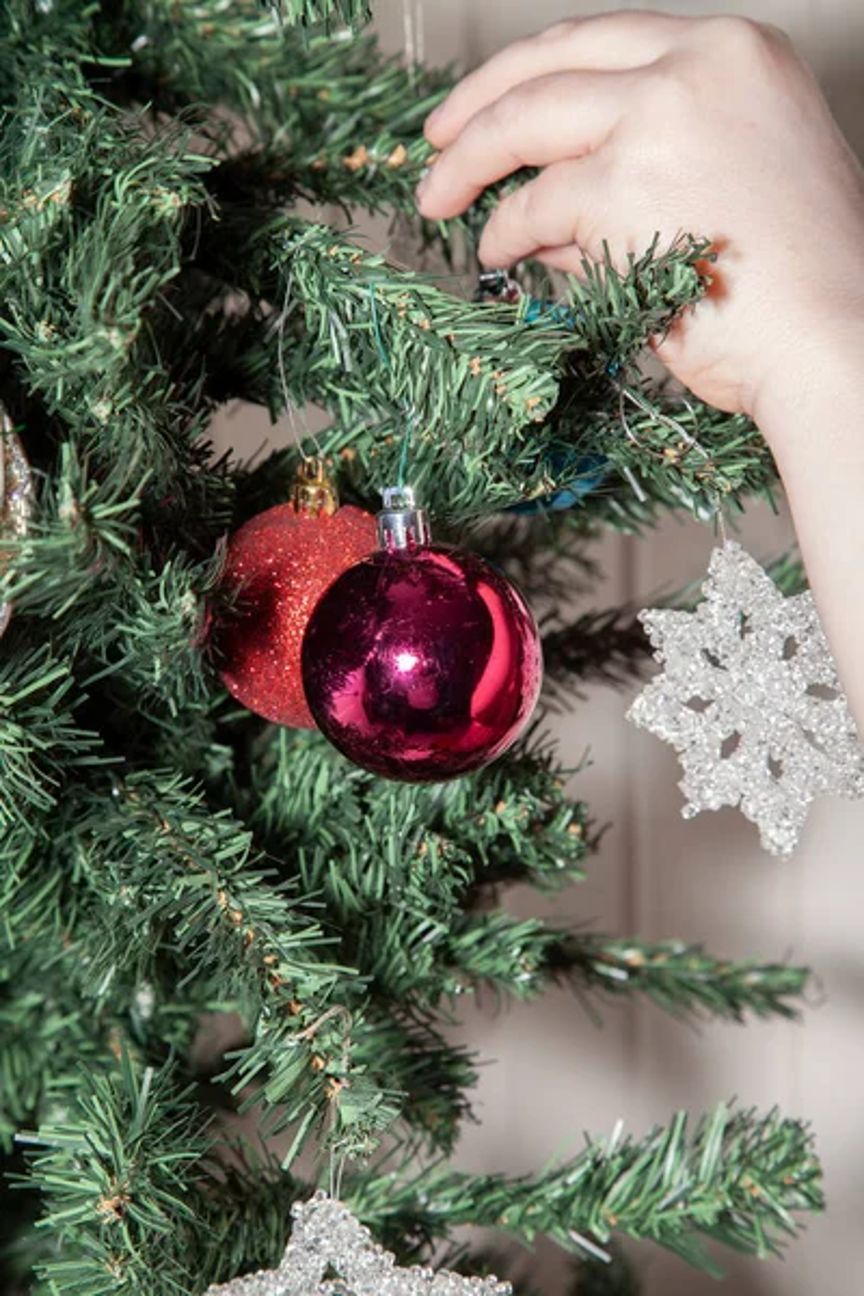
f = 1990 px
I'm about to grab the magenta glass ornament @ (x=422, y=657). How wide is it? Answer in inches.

around 2.3 inches

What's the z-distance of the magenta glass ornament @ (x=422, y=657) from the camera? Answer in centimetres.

around 48.0 centimetres

